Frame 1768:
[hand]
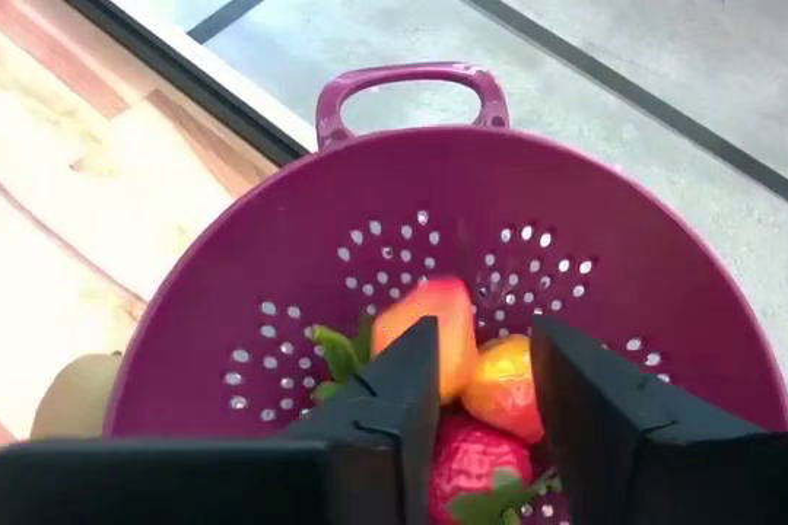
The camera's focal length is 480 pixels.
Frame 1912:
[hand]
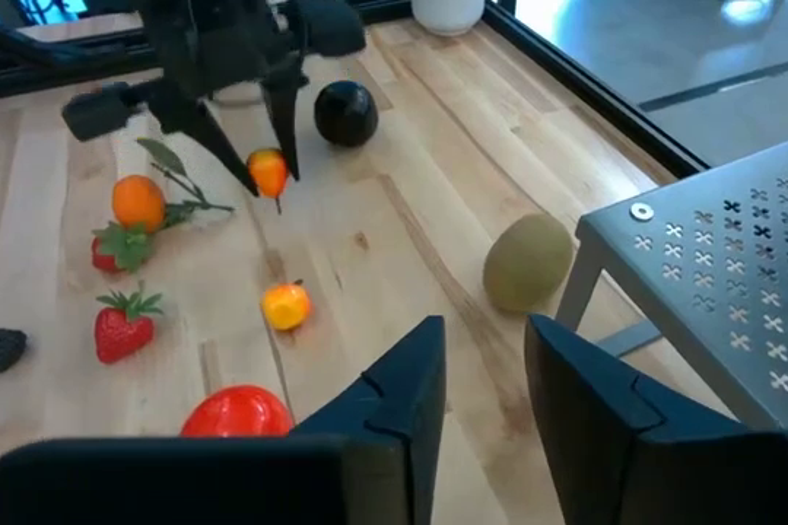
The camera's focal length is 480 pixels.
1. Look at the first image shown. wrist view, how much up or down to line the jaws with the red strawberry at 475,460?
47 millimeters down in the tool frame.
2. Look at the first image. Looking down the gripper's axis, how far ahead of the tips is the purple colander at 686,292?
24 millimeters in the pointing direction.
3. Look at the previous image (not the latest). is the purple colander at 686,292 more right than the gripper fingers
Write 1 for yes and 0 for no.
1
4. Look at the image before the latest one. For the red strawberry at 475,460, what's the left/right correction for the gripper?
It comes to 3 millimeters to the left.
